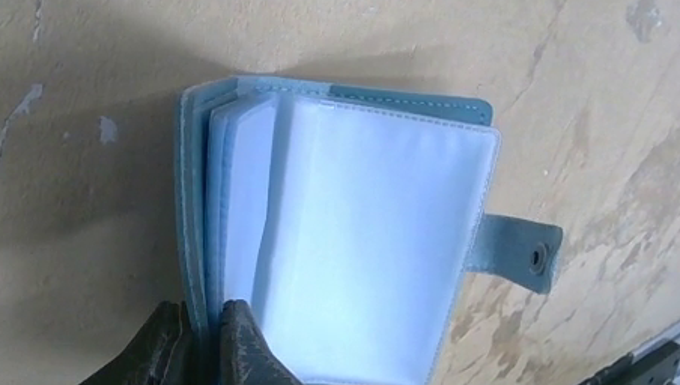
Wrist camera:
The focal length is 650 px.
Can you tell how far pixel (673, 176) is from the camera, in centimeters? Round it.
About 43 centimeters.

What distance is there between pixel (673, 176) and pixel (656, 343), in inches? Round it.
It's about 7 inches.

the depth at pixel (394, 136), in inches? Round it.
The camera is 7 inches from pixel (394, 136).

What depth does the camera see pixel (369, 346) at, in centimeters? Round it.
The depth is 21 centimeters.

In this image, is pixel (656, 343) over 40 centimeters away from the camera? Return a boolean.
true

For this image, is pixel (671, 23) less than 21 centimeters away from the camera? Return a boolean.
false

